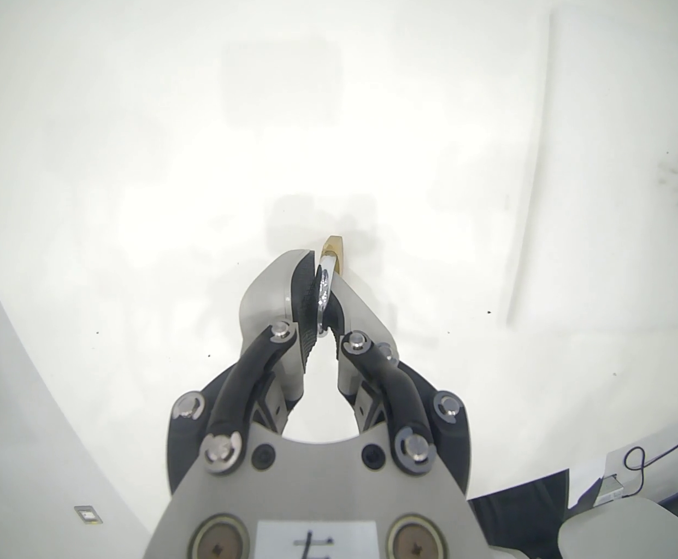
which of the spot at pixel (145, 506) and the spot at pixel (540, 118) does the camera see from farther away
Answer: the spot at pixel (145, 506)
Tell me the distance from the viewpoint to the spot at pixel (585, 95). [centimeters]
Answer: 15cm
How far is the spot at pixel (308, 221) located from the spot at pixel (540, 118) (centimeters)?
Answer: 15cm
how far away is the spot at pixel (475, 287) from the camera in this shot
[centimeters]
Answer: 18cm
